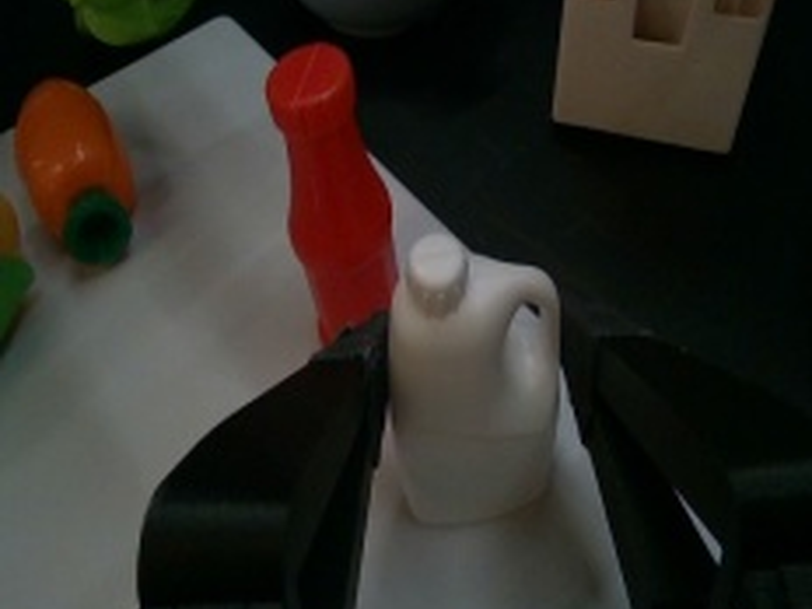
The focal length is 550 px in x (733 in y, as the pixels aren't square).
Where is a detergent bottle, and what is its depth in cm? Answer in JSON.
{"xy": [474, 341], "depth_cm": 11.6}
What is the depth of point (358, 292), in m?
0.153
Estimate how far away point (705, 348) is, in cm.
17.5
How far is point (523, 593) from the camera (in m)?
0.136
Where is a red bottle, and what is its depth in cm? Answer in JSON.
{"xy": [341, 208], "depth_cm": 14.0}
